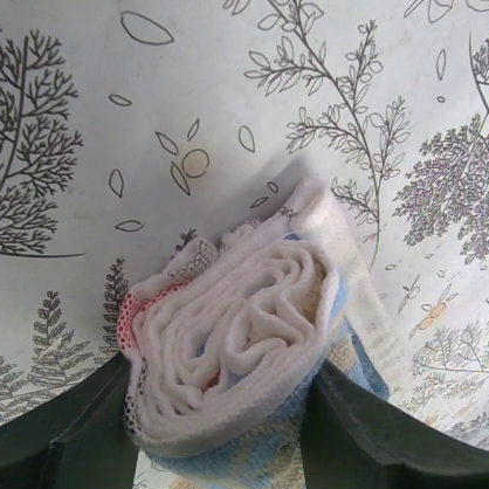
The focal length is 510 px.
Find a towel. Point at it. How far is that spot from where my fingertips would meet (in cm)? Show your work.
Where the fingertips would meet: at (219, 352), depth ≈ 14.9 cm
Towel: at (257, 307), depth ≈ 12.0 cm
Ahead = object depth - fingertip depth = 12.0 - 14.9 = -2.9 cm
Right of the fingertips ≈ 1.0 cm
Down from the fingertips ≈ -1.4 cm
Total distance = sqrt(ahead^2 + right^2 + down^2) = sqrt((-2.9)^2 + 1.0^2 + (-1.4)^2) = 3.4 cm
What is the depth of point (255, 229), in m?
0.14
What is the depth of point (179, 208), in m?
0.12
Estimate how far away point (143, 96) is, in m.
0.10
